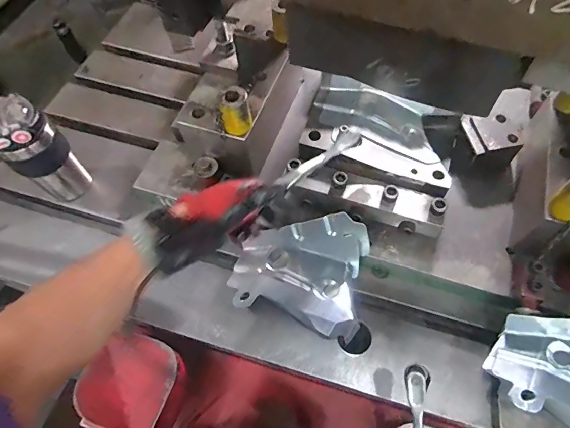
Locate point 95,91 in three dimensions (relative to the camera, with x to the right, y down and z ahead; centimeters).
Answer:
(-36.1, -23.6, 79.9)

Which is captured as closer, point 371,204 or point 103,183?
point 371,204

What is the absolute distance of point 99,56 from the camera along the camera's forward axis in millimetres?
813

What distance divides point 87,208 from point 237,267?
11.55 inches

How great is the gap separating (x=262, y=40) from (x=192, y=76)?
0.610 ft

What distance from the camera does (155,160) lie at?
665 millimetres

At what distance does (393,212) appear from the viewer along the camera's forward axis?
0.572 m

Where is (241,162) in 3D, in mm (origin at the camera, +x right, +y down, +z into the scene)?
(-64, -79, 612)

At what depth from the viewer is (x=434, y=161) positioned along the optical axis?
589 mm

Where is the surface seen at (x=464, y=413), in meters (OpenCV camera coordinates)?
(0.250, 0.277, 0.509)

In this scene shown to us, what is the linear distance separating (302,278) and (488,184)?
356 millimetres

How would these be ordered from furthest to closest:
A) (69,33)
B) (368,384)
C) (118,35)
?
1. (69,33)
2. (118,35)
3. (368,384)

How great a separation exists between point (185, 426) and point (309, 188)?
39.1 centimetres

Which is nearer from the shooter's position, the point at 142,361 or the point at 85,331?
the point at 85,331

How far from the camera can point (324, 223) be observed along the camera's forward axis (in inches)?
21.20

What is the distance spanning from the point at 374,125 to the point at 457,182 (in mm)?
168

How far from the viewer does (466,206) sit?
59.8 centimetres

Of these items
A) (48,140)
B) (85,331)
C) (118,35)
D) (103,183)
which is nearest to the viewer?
(85,331)

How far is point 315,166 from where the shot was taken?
51.3cm

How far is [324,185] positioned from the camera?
0.591m

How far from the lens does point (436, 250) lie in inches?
22.64

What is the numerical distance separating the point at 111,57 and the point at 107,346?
562 millimetres

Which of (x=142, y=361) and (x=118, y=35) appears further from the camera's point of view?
(x=118, y=35)
